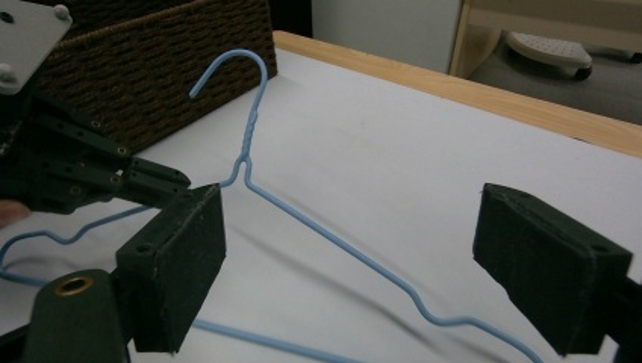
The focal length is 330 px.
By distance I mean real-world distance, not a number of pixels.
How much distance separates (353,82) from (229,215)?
253 mm

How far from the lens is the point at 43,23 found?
0.15 metres

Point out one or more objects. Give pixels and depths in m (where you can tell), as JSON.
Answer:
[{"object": "hanger", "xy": [341, 245]}, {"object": "basket", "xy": [152, 68], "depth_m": 0.334}]

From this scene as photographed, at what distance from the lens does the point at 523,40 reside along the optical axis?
1.58m

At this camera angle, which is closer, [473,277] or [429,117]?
[473,277]

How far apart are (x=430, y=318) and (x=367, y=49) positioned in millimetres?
1565

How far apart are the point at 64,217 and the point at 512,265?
35.9cm

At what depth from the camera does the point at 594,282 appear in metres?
0.06

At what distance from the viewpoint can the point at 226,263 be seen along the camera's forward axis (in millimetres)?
251

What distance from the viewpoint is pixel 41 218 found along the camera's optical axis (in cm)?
30.2

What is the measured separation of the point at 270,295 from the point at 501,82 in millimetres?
1643

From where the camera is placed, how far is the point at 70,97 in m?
0.29

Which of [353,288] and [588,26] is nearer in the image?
[353,288]

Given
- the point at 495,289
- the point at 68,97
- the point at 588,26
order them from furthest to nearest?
the point at 588,26
the point at 68,97
the point at 495,289

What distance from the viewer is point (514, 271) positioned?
8.4cm

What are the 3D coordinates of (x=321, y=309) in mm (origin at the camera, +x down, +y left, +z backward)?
(86, -1, -220)

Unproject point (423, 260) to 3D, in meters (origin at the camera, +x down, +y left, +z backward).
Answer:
(0.058, -0.075, -0.240)

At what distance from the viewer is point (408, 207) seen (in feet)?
0.91
